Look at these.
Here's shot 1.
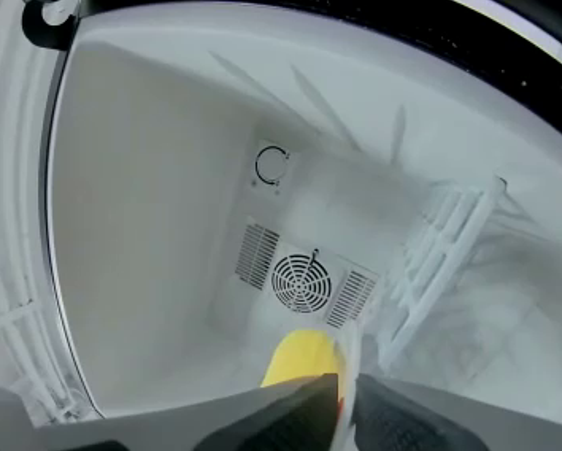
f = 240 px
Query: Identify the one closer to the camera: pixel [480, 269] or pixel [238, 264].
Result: pixel [480, 269]
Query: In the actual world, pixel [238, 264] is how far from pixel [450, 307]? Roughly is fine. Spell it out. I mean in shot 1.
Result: twenty-nine centimetres
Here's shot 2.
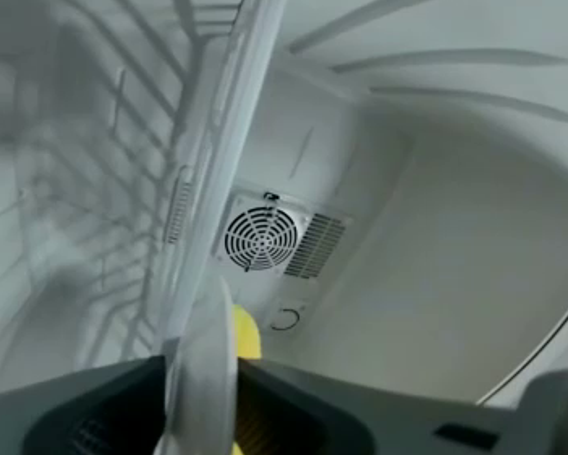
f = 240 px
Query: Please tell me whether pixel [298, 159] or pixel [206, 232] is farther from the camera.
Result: pixel [298, 159]
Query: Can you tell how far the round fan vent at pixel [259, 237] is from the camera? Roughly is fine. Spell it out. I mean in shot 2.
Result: twenty-six centimetres
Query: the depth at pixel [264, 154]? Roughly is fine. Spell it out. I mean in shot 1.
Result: thirty centimetres
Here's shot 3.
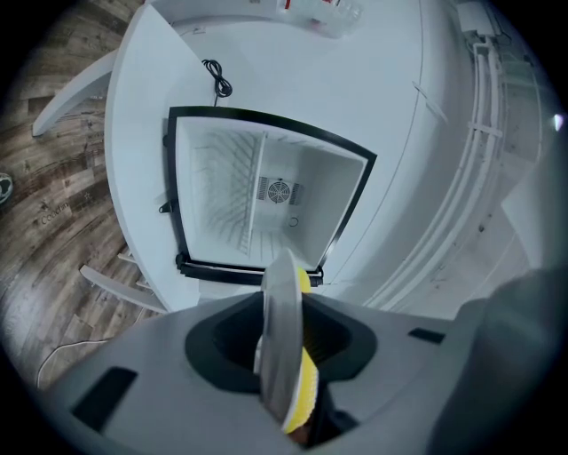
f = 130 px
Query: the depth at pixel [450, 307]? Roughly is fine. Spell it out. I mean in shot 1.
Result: twenty-three centimetres
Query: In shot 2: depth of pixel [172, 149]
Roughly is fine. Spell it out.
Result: twenty centimetres
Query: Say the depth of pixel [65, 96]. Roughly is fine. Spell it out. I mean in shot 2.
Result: fifteen centimetres
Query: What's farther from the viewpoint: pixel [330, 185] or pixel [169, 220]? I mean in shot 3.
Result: pixel [330, 185]
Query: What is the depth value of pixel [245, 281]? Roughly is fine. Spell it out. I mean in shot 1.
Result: thirty-five centimetres
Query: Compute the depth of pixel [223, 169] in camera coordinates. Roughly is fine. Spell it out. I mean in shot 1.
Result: twenty-nine centimetres
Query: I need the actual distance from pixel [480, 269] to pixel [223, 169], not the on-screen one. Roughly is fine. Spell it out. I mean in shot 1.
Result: thirty-two centimetres
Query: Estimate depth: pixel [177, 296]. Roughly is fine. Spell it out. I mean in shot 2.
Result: nine centimetres
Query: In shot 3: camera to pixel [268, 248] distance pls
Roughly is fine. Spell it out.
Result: forty-eight centimetres
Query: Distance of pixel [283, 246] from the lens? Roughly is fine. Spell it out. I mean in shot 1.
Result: thirty-one centimetres
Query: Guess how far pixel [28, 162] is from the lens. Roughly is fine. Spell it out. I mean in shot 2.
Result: fourteen centimetres
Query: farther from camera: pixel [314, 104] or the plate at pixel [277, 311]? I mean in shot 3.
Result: pixel [314, 104]
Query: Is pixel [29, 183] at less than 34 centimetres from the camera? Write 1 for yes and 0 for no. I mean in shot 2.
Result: 1
